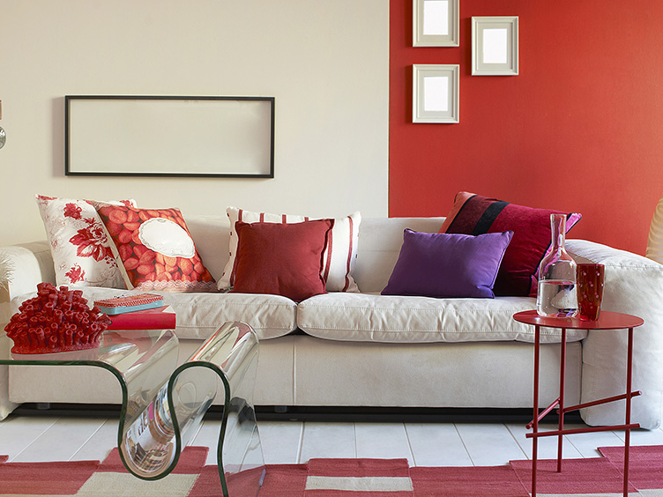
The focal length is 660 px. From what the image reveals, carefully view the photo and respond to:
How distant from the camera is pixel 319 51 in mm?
3732

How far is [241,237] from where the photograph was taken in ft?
9.48

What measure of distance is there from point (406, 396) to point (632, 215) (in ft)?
6.72

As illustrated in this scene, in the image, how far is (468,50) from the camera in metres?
3.69

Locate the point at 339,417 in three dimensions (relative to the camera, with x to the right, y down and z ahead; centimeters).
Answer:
(3, 62, 245)

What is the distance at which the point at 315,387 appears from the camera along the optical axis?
2.42 metres

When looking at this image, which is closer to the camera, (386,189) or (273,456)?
(273,456)

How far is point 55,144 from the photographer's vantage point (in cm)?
380

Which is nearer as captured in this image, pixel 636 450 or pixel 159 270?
pixel 636 450

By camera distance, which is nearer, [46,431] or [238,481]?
[238,481]

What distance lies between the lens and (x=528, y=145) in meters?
3.71

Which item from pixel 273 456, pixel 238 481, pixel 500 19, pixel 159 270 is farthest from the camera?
pixel 500 19

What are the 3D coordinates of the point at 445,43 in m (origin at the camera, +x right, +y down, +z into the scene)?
(0.64, -1.14, 3.68)

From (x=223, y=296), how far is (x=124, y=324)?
0.81m

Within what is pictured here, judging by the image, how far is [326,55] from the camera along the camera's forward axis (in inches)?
147

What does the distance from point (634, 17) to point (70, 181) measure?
10.8ft

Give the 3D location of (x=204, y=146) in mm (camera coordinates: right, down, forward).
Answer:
(-714, -575, 3759)

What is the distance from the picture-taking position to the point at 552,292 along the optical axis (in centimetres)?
172

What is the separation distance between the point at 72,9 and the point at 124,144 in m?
0.81

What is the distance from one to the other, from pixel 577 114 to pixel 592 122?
0.10 m

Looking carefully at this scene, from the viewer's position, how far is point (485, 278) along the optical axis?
8.57 ft

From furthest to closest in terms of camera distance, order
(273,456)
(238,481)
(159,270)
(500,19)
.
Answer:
(500,19)
(159,270)
(273,456)
(238,481)

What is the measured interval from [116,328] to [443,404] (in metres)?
1.23
